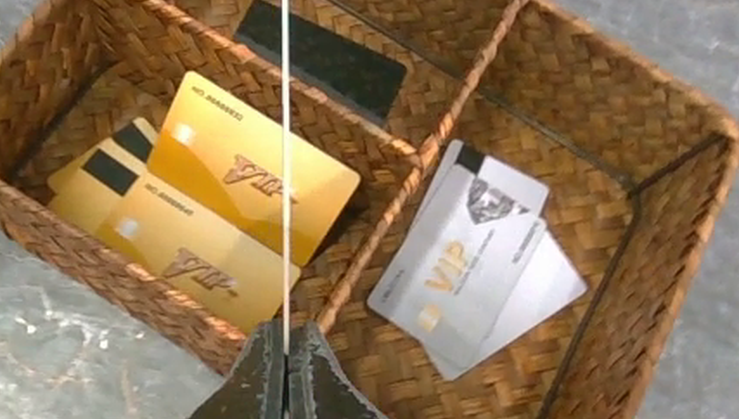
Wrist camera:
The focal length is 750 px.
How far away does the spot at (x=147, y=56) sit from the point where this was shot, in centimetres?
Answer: 32.2cm.
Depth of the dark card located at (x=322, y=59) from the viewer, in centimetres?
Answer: 37.6cm.
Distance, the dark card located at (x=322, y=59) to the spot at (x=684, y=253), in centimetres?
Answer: 18.7cm.
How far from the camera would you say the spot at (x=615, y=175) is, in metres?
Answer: 0.389m.
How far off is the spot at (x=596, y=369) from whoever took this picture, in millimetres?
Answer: 318mm.
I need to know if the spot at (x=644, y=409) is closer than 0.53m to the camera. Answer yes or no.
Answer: Yes.
